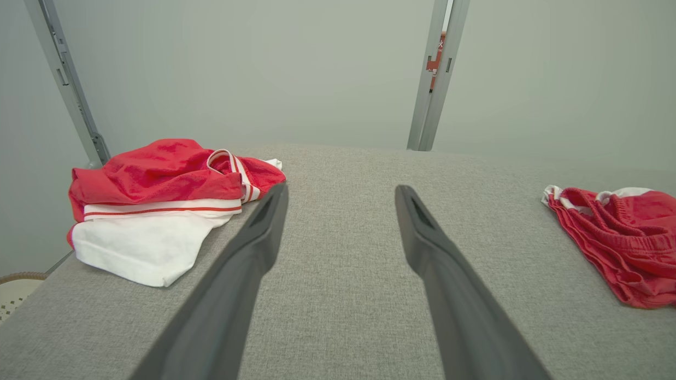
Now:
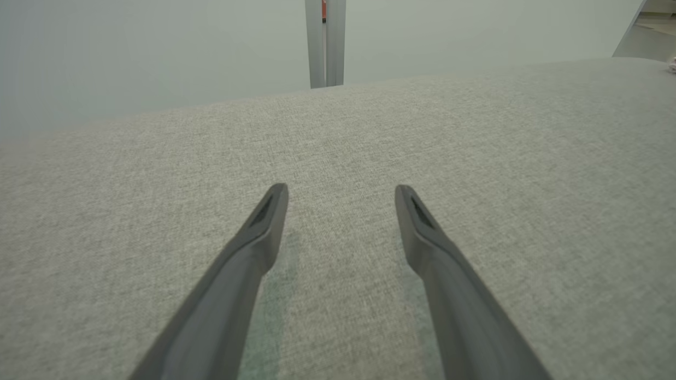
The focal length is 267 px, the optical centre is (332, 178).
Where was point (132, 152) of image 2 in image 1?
[330, 161]
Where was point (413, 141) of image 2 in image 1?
[455, 185]
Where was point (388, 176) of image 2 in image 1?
[438, 194]
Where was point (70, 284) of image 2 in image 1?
[323, 196]
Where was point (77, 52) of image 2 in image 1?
[279, 100]
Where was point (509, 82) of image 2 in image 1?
[534, 170]
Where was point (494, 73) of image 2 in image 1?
[530, 164]
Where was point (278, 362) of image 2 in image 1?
[388, 226]
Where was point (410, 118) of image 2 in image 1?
[459, 176]
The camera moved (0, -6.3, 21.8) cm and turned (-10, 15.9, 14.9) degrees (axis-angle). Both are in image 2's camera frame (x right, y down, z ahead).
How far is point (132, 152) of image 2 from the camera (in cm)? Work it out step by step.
In image 1: (330, 161)
Lens distortion: small
Without the rotation = (330, 161) rotated by (10, -15.9, -14.9) degrees = (242, 123)
Disparity in x = 242 − 132 = 110 px
Pixels from centre = 242 − 332 = -90 px
Depth = (focal length × move right − pixels from centre × move ahead) / disparity = (267 × 0 − (-90) × 21.8) / 110 = (0 − (-1962)) / 110 = 1962 / 110 = 17.8 cm
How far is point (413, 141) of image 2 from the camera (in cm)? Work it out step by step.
In image 1: (455, 185)
Lens distortion: small
Without the rotation = (455, 185) rotated by (10, -15.9, -14.9) degrees = (368, 119)
Disparity in x = 368 − 413 = -45 px
Pixels from centre = 368 − 332 = 36 px
Depth = (focal length × move right − pixels from centre × move ahead) / disparity = (267 × 0 − 36 × 21.8) / (-45) = (0 − 784.8) / (-45) = -784.8 / (-45) = 17.4 cm
